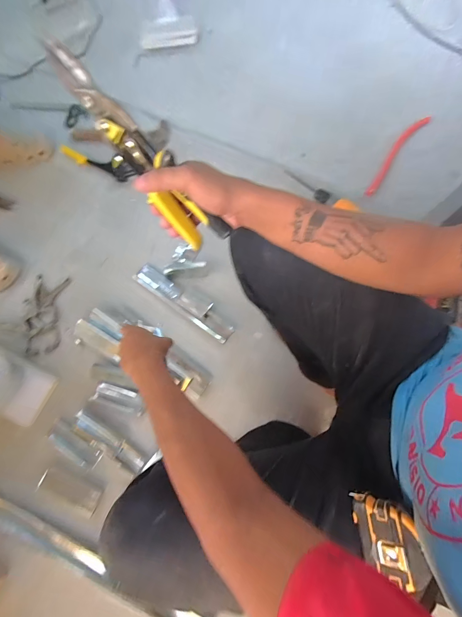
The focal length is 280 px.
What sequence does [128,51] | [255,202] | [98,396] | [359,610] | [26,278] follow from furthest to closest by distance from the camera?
1. [128,51]
2. [26,278]
3. [98,396]
4. [255,202]
5. [359,610]

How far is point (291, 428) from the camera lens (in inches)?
22.20

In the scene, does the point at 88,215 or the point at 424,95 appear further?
the point at 424,95

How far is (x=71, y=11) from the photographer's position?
100.8 cm

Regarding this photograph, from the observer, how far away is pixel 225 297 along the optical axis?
72.6 cm

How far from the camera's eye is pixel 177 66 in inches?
39.17

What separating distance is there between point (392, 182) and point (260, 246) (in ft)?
2.470

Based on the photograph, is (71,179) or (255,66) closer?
(71,179)

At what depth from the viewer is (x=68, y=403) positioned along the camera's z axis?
0.678 m

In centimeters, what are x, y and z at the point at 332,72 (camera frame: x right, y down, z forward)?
(36.2, -84.2, 98.8)

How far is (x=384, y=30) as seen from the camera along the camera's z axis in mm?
999

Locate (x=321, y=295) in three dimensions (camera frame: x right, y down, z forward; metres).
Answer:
(0.124, -0.018, 0.376)

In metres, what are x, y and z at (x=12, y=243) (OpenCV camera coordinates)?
(-0.599, -0.178, 0.758)

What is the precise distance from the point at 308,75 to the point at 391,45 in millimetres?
306

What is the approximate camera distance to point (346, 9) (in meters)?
1.038

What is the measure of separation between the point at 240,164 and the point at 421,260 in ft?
2.151

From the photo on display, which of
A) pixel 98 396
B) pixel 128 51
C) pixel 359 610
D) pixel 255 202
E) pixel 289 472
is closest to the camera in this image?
pixel 359 610

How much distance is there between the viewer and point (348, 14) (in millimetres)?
1028

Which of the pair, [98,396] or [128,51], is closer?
[98,396]

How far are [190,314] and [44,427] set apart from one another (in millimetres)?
438

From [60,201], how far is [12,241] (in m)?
0.168

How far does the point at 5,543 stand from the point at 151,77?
141.2cm

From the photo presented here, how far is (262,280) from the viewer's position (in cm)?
38.7
